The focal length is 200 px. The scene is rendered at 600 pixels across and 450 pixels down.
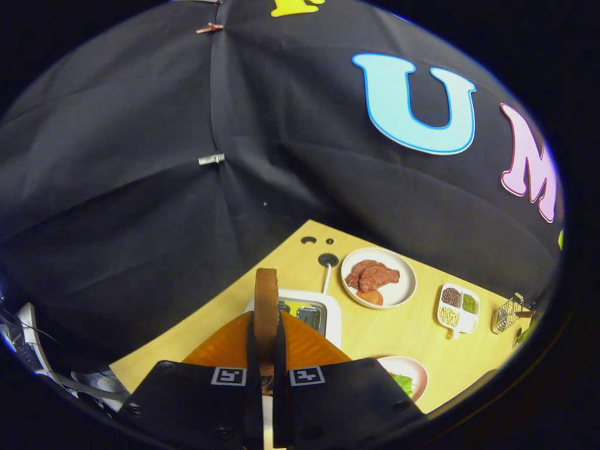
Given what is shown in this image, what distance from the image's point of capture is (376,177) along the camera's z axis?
21.01 inches

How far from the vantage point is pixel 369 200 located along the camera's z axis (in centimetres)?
58.8

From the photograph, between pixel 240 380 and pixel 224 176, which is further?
pixel 224 176

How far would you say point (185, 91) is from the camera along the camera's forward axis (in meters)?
0.457

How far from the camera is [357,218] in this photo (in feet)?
2.118

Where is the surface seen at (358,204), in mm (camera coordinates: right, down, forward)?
(182, -72, 614)

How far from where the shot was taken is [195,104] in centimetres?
51.5

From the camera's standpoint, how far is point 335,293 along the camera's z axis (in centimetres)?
45.5

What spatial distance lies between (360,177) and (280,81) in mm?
423

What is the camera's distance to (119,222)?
436mm

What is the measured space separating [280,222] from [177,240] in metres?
0.414

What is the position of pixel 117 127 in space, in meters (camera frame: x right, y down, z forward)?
(-0.475, -0.323, 0.323)

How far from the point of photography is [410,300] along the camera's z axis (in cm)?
42.7

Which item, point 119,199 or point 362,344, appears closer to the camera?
point 362,344

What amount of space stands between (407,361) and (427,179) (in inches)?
18.93

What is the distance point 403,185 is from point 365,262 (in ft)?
0.851

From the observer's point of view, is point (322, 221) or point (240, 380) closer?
point (240, 380)
